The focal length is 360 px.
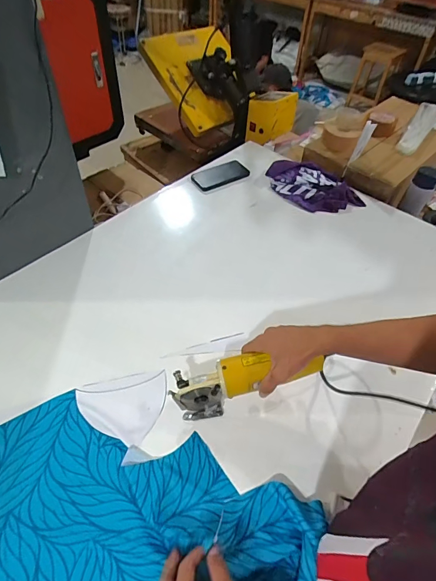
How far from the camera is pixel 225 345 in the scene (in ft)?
2.275

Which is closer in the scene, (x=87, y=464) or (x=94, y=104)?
(x=87, y=464)

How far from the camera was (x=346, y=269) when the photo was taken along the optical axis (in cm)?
91.9

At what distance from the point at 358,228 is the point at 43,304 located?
0.782 meters

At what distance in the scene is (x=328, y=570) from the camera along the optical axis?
0.389m

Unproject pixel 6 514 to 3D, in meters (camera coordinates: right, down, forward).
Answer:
(-0.287, 0.303, 0.514)

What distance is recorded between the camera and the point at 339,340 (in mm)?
499

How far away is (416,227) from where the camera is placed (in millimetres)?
914

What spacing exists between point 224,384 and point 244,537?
0.198m

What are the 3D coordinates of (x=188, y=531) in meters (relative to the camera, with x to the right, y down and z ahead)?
(-0.039, 0.324, 0.504)

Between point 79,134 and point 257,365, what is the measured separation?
3.385 feet

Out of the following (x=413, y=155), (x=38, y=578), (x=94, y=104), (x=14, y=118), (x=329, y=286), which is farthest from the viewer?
(x=94, y=104)

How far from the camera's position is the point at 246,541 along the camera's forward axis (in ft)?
1.629

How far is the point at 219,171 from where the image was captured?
3.419ft

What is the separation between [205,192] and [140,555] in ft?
2.657

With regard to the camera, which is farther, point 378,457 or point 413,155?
point 413,155

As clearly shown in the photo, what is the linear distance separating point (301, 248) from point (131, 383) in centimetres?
55.4

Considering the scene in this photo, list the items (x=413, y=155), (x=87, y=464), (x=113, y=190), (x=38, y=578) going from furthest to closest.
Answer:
1. (x=113, y=190)
2. (x=413, y=155)
3. (x=87, y=464)
4. (x=38, y=578)

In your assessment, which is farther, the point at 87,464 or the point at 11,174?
the point at 11,174

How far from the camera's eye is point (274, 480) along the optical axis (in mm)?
548

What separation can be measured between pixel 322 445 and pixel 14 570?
45.0 centimetres

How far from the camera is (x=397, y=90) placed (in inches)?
91.27

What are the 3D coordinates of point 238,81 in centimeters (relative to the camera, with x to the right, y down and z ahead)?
(7.7, -78.4, 129.8)
